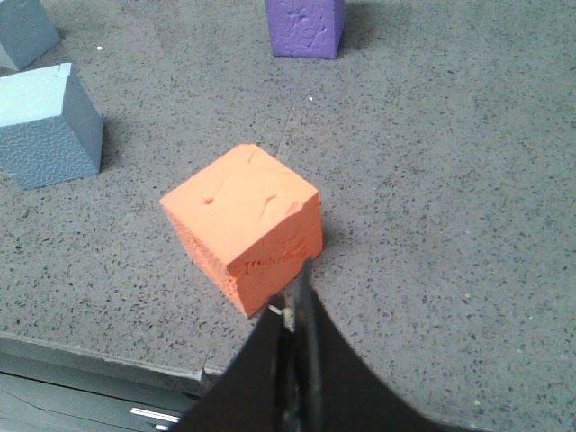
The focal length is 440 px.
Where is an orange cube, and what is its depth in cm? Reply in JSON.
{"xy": [245, 216], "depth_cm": 22.3}
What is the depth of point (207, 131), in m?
0.357
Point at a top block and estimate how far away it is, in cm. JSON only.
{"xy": [307, 27], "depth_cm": 38.0}
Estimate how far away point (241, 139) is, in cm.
34.8
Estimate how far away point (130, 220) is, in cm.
30.8
